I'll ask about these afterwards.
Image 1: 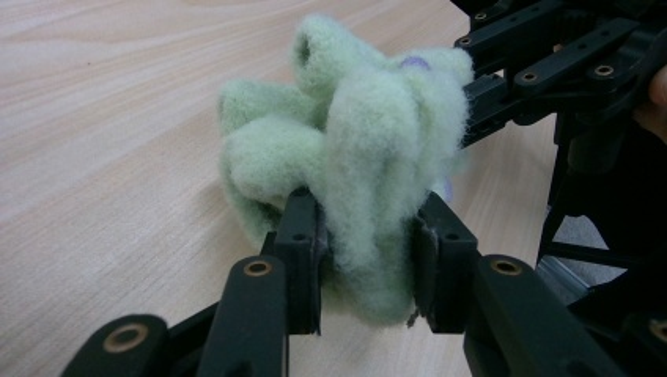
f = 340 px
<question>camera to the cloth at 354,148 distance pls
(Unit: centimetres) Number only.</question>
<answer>7.5</answer>
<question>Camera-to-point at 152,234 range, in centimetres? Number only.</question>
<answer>12.3</answer>
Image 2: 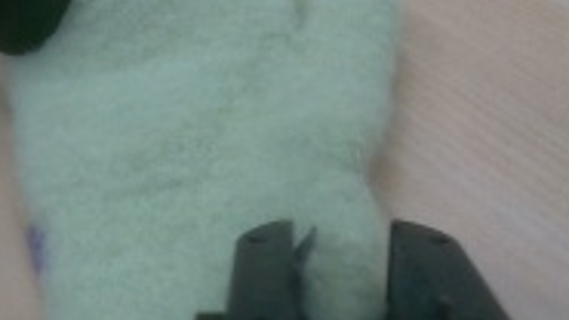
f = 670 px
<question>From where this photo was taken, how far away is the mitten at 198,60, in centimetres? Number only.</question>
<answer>12.1</answer>
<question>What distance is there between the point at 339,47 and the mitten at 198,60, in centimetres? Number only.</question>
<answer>2.5</answer>
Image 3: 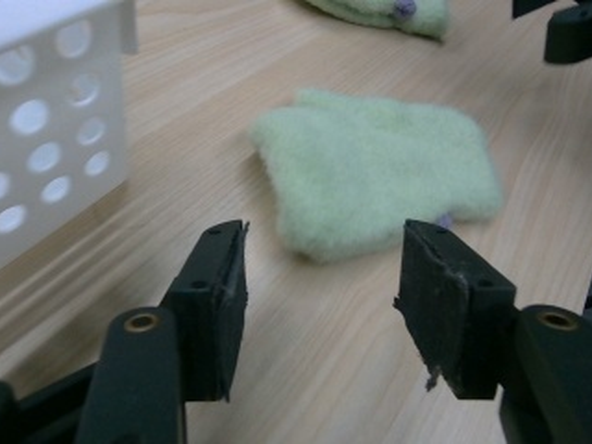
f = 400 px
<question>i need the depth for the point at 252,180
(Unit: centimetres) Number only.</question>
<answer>16.9</answer>
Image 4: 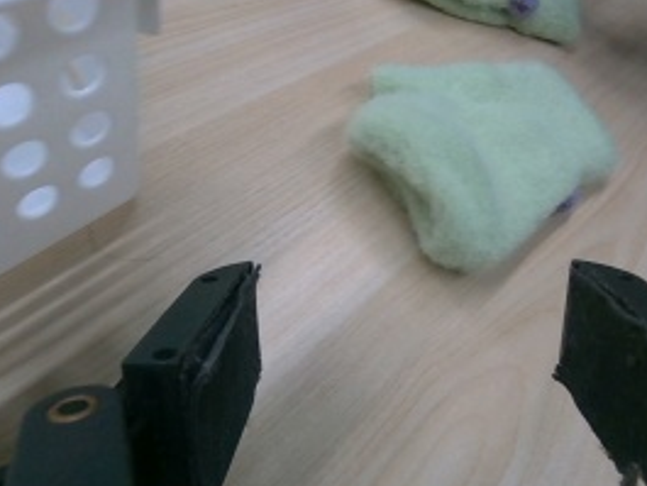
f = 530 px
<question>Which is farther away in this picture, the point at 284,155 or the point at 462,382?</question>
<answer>point at 284,155</answer>
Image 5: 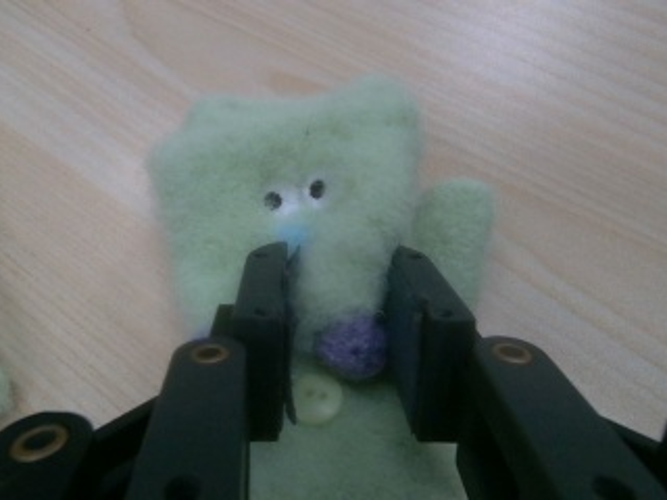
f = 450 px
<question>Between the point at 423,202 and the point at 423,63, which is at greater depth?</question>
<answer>point at 423,63</answer>
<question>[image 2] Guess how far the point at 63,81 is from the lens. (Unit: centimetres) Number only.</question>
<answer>12.8</answer>
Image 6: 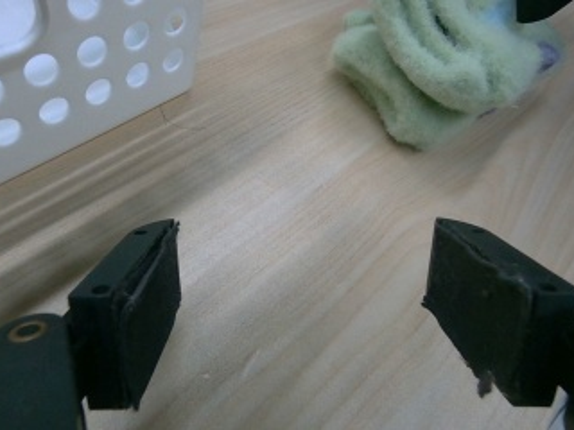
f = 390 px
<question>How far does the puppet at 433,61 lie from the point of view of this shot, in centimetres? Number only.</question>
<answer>14.7</answer>
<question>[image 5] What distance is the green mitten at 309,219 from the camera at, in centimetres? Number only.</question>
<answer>10.7</answer>
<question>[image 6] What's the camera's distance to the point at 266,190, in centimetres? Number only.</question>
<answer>14.6</answer>
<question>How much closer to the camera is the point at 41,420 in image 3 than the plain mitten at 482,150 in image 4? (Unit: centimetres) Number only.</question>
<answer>11.4</answer>
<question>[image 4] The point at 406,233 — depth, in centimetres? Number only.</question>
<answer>17.6</answer>
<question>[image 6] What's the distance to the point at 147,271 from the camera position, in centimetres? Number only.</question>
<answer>7.3</answer>
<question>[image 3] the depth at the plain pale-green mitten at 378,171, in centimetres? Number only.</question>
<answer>16.0</answer>
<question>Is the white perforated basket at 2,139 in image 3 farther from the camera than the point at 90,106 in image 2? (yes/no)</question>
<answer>no</answer>
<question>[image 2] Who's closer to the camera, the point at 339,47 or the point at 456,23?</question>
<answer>point at 339,47</answer>
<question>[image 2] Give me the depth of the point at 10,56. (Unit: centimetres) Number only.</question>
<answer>14.1</answer>
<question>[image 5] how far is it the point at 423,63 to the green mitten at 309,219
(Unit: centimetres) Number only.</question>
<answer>8.1</answer>
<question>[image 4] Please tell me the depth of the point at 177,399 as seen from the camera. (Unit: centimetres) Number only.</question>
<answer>6.8</answer>
